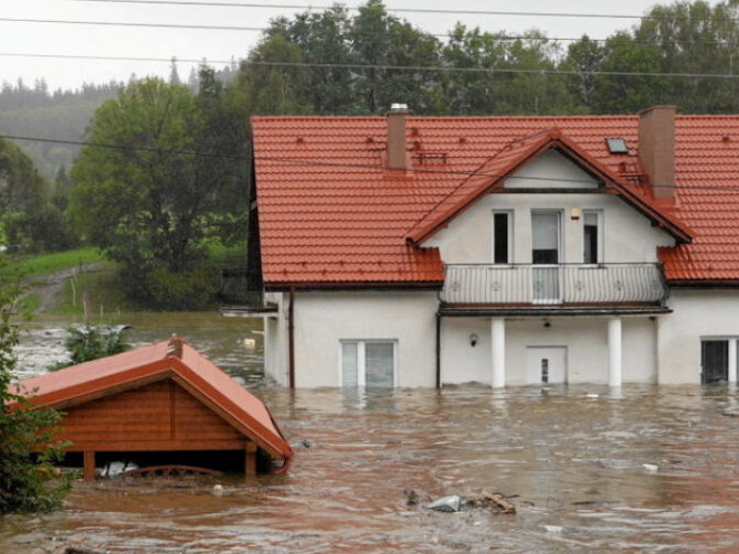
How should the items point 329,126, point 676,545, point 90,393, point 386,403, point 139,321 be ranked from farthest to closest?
point 139,321, point 329,126, point 386,403, point 90,393, point 676,545

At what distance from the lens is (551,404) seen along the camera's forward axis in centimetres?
3092

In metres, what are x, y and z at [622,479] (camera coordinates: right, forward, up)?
(3.67, 20.69, -2.94)

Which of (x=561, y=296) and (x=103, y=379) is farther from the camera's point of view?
(x=561, y=296)

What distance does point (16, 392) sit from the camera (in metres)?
20.0

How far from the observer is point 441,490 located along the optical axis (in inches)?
770

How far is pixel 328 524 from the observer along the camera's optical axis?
16917mm

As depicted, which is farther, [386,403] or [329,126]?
[329,126]

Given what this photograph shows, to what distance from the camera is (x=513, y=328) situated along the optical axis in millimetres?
34528

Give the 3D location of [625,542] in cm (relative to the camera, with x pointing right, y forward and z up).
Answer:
(284, 1583, -295)

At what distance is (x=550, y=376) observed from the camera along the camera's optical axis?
1373 inches

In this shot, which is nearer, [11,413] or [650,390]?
[11,413]

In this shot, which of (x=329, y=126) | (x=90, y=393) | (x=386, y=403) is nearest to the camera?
(x=90, y=393)

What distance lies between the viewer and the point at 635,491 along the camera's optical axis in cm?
1956

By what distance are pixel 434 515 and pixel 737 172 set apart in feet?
76.1

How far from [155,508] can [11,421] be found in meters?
2.36

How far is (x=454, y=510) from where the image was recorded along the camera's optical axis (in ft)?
57.6

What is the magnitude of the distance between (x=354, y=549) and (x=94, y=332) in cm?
1902

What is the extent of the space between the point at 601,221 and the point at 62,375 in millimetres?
16514

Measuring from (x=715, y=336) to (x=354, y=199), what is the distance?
9.59 metres

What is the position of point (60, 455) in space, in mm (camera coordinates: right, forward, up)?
(-3956, 17853, -2285)

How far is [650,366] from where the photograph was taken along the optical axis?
34998 mm

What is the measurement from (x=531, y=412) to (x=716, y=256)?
8480 mm
